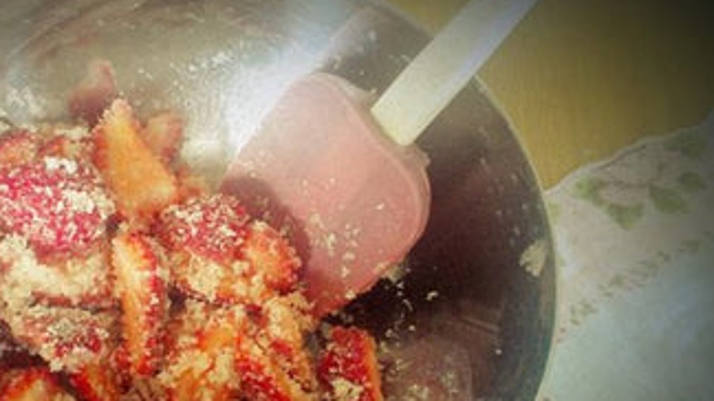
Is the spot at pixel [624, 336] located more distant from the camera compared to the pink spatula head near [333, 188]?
yes
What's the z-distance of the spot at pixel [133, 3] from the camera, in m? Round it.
approximately 0.29 m
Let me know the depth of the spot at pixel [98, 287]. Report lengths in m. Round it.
approximately 0.27 m
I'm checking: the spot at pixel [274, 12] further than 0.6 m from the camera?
no
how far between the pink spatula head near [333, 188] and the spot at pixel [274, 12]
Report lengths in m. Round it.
approximately 0.05 m
